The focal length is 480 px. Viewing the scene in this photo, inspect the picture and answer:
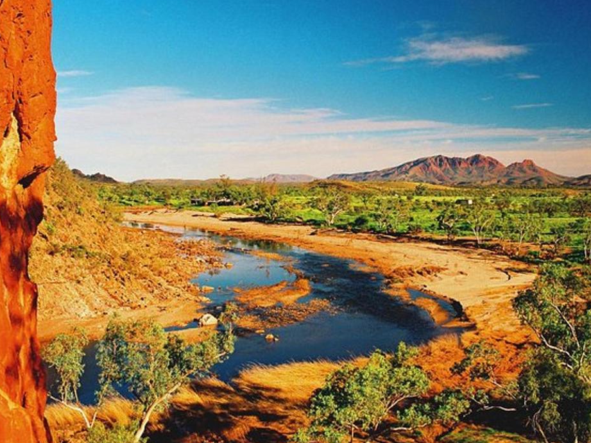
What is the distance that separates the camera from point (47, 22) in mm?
14826

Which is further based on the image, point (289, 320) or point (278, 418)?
point (289, 320)

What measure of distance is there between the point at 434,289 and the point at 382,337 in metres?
23.0

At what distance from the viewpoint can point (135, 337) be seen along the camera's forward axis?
3229 cm

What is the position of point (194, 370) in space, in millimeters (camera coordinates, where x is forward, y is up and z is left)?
(26534, -8193, 5551)

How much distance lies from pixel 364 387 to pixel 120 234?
5815 centimetres

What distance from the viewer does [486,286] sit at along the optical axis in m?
70.2

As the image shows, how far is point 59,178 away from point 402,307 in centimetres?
5091

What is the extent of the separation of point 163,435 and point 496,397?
24145 mm

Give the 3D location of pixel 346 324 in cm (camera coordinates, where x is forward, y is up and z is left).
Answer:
(5501, -1194, -589)

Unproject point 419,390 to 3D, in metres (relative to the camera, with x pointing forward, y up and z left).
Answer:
(23.60, -8.46, -6.23)

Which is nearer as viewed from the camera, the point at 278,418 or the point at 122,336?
the point at 122,336

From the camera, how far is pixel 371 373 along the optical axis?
901 inches

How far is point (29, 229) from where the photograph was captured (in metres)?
15.6

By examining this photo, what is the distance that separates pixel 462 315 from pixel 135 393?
43.2 m

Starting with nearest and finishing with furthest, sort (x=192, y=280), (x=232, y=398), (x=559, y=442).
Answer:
(x=559, y=442) → (x=232, y=398) → (x=192, y=280)

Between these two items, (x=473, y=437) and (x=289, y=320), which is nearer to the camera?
(x=473, y=437)

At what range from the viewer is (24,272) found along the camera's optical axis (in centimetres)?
1524

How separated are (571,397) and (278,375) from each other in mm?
24431

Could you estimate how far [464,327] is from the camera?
178 feet

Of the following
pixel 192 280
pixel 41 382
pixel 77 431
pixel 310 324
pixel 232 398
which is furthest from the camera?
pixel 192 280

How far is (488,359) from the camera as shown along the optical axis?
29922mm

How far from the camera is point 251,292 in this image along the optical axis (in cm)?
6624
